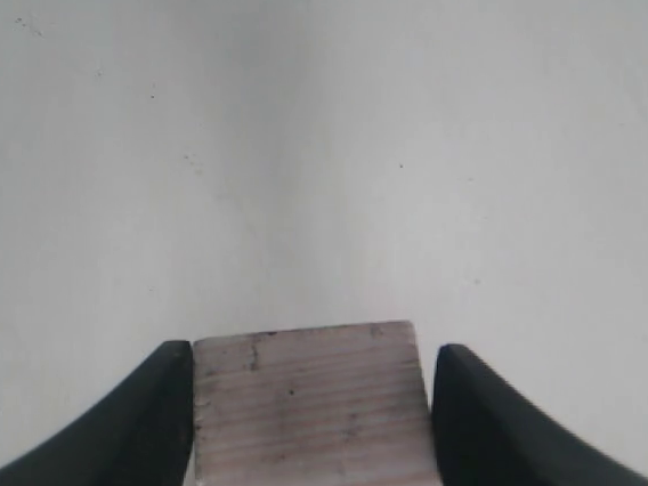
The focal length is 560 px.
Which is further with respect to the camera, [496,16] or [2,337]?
[496,16]

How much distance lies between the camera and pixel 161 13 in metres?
0.311

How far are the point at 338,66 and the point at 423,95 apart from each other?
0.163 feet

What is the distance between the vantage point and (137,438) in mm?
83

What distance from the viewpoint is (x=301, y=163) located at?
11.21 inches

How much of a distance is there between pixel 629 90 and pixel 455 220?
5.50 inches

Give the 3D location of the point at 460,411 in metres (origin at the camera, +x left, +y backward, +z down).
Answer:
(-0.024, -0.102, 0.030)

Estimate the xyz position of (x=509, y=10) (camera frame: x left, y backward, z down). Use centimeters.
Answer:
(-11.1, -34.0, -14.0)

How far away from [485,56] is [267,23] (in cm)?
12.6

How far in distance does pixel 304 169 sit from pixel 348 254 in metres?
0.050

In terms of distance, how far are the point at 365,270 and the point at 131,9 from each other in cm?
19.5

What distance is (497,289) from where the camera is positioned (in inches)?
10.69

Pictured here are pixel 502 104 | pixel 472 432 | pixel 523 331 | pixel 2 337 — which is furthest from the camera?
pixel 502 104

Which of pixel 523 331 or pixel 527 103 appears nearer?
pixel 523 331

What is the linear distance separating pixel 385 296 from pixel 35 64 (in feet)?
0.705

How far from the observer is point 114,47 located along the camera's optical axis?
0.979 ft

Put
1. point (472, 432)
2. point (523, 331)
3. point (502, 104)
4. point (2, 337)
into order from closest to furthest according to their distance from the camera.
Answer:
point (472, 432) < point (2, 337) < point (523, 331) < point (502, 104)

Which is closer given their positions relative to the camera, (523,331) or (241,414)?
(241,414)

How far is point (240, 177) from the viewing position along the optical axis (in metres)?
0.278

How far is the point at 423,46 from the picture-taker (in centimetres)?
32.2

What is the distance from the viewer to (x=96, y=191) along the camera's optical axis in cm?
26.7

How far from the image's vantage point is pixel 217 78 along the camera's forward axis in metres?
0.298

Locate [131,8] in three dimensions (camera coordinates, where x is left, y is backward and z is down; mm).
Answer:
(107, -309, -130)
